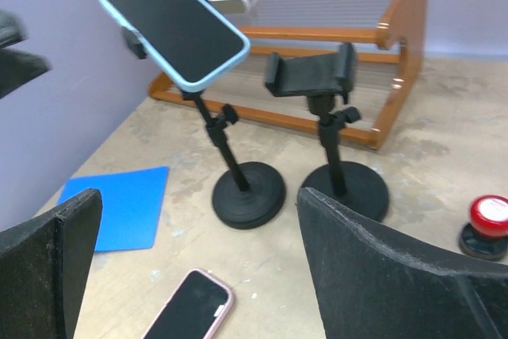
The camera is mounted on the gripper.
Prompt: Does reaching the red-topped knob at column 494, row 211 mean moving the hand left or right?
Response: Right

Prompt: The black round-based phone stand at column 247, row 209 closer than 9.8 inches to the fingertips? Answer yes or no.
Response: No

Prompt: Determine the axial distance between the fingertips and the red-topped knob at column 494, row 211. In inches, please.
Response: 2.9 inches

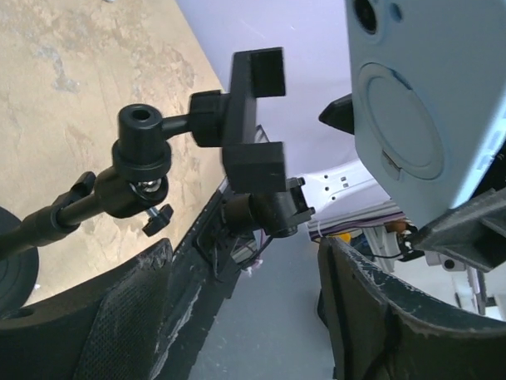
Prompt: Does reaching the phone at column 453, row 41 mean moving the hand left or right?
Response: Right

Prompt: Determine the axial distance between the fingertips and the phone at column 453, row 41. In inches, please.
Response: 0.5 inches

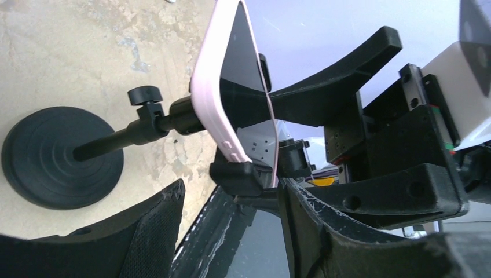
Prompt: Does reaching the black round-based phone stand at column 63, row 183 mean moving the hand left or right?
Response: Left

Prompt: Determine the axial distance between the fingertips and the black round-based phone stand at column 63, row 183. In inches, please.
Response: 2.2 inches

